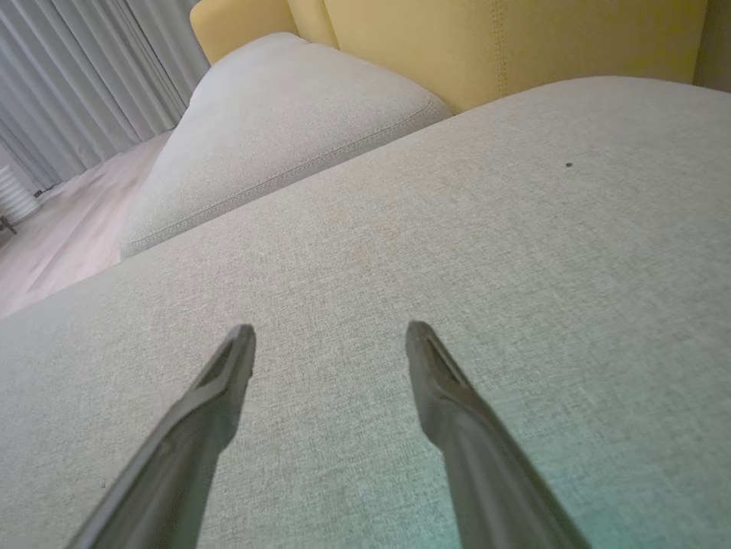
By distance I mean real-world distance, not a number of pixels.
1. what is distance between point (357, 365) and point (451, 86)
21.5 inches.
2. From the camera, how far is point (310, 332)?
7.5 inches.
3. Would you say point (265, 361) sits under 5 inches away from the camera? Return a boolean.
False
4. Could you estimate how far point (451, 86) is from the camera?
23.3 inches.
5. depth of point (357, 365)
6.6 inches.
6. Find the depth of point (282, 138).
22.3 inches.
